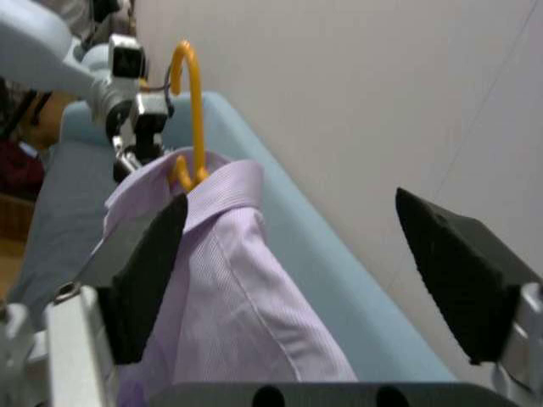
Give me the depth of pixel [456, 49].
54.7 centimetres.
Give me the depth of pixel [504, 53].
48.5 centimetres.
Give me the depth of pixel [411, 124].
60.9 centimetres.
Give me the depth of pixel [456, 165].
53.3 centimetres.
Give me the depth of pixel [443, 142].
55.4 centimetres.
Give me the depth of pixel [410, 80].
62.0 centimetres.
